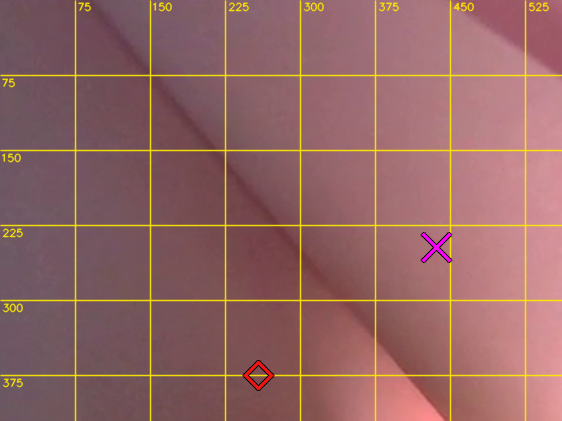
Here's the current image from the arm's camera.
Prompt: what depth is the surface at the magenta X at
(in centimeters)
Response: About 7.5 centimetres

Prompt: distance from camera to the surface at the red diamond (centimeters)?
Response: About 7.4 centimetres

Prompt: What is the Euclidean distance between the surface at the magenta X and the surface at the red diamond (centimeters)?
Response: About 2.2 centimetres

